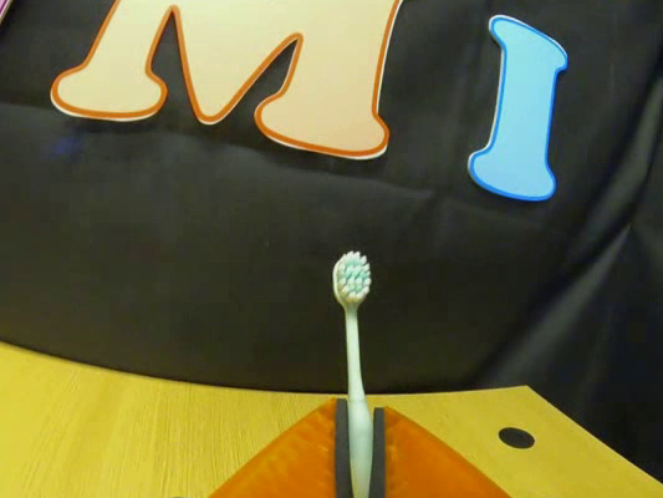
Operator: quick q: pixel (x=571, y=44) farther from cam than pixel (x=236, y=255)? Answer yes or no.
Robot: Yes.
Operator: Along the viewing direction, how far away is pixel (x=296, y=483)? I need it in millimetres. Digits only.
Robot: 88
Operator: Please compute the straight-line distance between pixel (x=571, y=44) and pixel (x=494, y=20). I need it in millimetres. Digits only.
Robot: 169
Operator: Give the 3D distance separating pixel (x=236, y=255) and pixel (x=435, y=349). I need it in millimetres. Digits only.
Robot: 303
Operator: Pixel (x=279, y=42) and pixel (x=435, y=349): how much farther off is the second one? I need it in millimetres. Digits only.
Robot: 159
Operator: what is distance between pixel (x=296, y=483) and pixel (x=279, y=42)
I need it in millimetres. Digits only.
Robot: 412
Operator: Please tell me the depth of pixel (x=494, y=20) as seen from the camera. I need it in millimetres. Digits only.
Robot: 428
